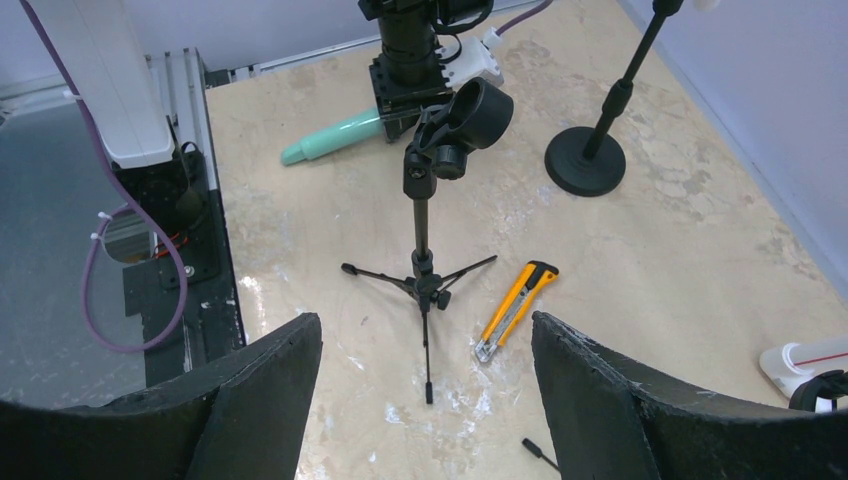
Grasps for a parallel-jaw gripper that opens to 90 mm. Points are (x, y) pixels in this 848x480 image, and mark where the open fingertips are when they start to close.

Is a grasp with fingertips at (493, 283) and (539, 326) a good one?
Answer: Yes

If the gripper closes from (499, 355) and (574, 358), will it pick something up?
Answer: No

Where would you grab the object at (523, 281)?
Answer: [[498, 291], [533, 319]]

